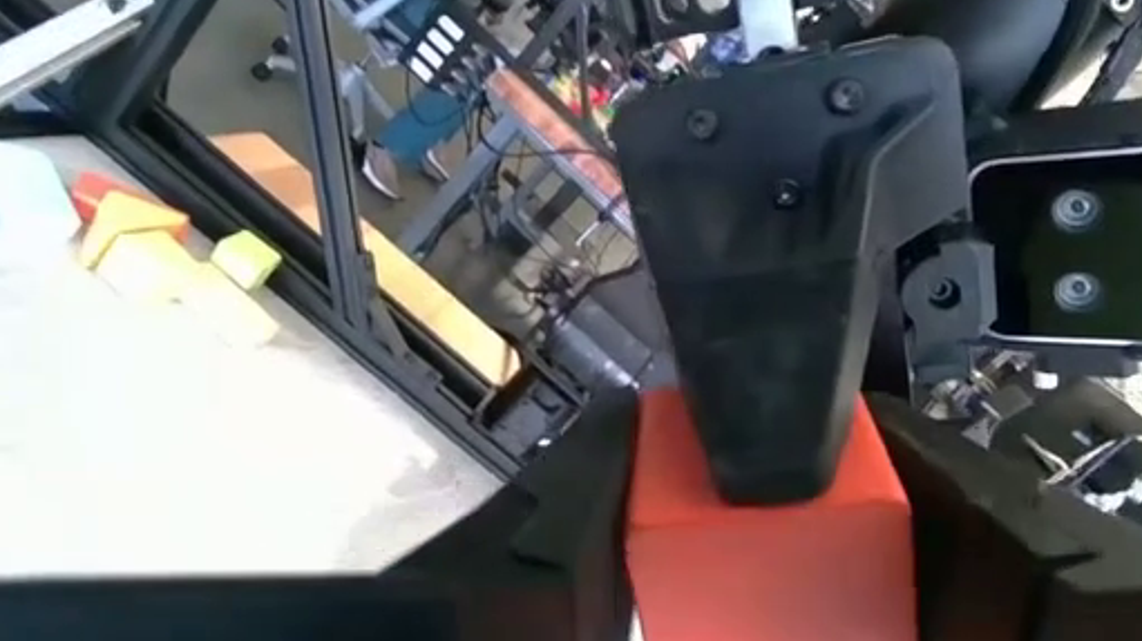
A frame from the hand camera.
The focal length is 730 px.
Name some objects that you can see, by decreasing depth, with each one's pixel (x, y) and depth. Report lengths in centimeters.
wooden plank: [405, 282]; 65.0 cm
yellow block: [242, 255]; 47.2 cm
yellow block: [211, 295]; 45.6 cm
yellow block: [141, 266]; 42.4 cm
yellow block: [119, 213]; 42.4 cm

